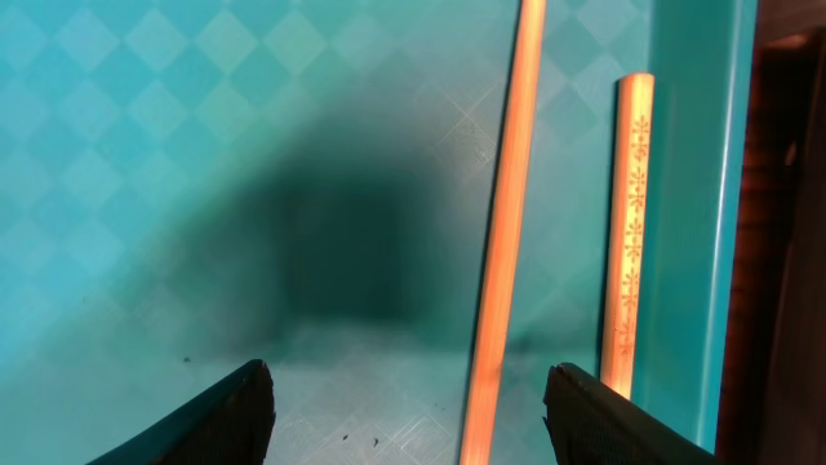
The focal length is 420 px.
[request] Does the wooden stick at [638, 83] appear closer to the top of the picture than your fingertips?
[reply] Yes
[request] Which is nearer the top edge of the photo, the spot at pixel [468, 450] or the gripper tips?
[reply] The gripper tips
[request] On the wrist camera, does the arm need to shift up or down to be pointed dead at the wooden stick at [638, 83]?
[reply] Up
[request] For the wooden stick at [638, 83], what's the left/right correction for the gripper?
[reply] 2.2 inches to the right
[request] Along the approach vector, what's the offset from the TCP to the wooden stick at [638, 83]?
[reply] 1.5 inches
